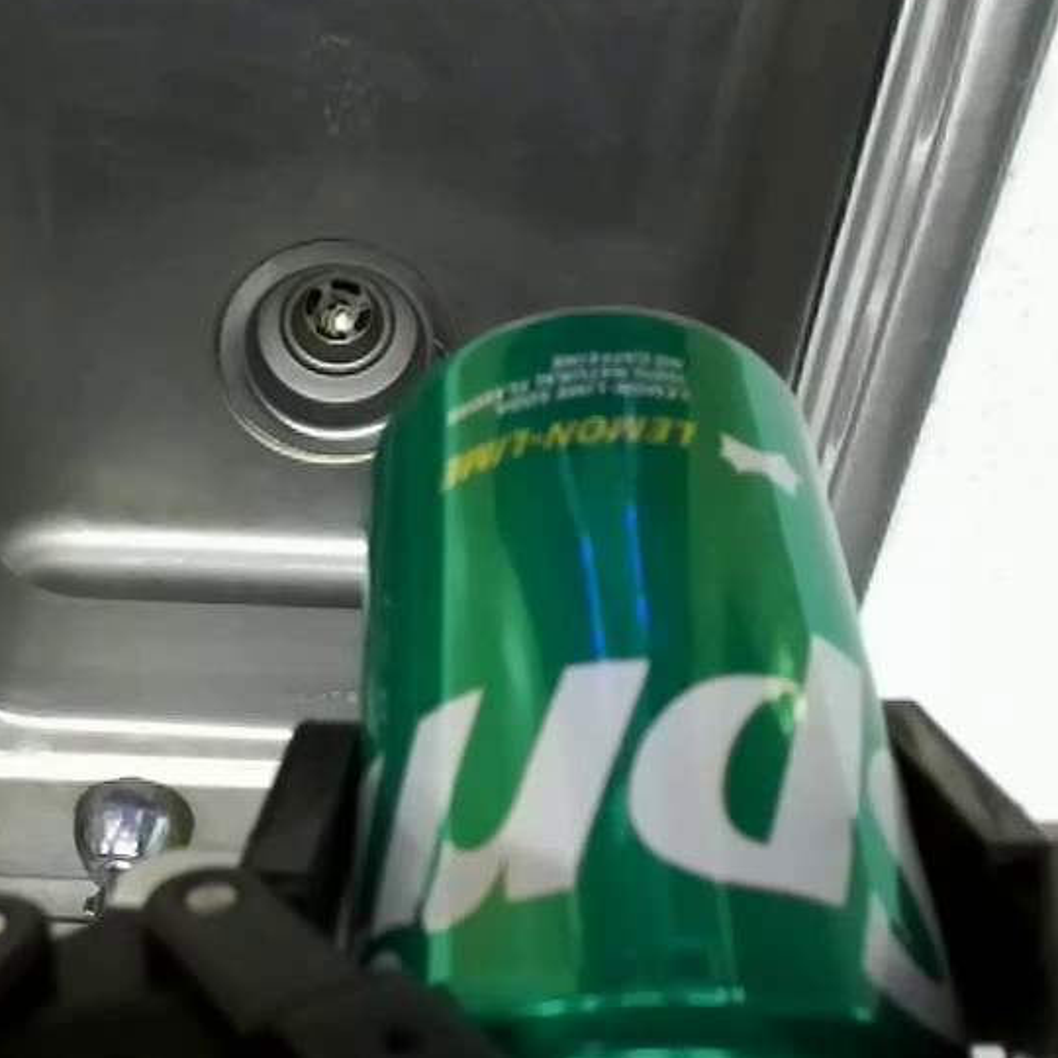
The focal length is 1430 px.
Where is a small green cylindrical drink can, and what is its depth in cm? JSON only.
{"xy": [641, 878], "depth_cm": 12.3}
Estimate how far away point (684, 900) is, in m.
0.122
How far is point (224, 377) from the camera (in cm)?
69.7
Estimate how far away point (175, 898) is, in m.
0.120
